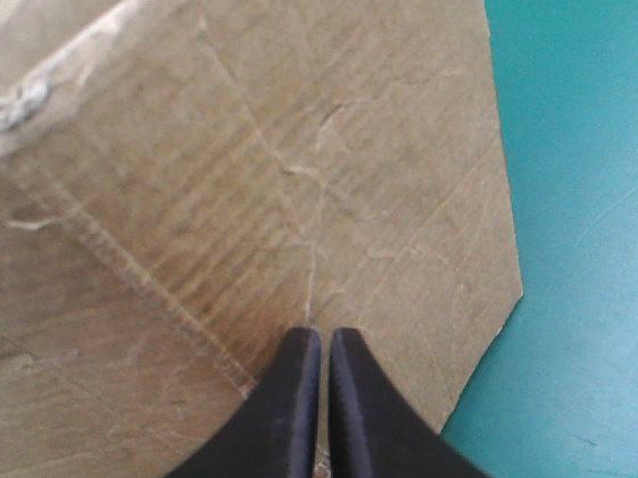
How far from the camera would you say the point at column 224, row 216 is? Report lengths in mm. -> 98 mm.
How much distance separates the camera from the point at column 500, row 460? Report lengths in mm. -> 212 mm.
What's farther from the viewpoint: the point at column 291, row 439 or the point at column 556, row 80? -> The point at column 556, row 80.
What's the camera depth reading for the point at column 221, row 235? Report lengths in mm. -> 99 mm.
